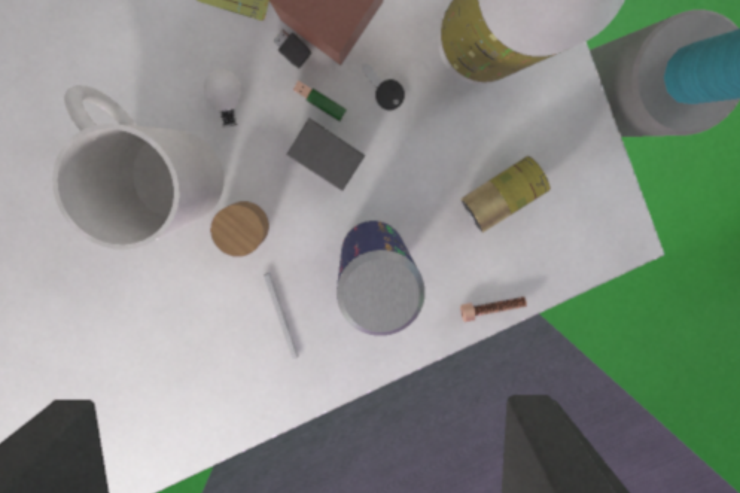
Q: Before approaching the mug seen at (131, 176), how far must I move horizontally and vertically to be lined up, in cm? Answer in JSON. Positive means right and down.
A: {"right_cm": -17.5, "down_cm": -2.9}
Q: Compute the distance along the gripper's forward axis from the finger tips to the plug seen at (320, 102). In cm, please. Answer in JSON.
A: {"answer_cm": 32.2}
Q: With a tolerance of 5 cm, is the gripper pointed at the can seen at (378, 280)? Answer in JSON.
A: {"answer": true}
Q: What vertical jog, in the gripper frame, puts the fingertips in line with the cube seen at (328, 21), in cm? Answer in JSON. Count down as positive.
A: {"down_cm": -13.3}
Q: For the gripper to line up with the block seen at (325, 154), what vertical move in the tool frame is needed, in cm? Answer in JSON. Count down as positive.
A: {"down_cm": -4.7}
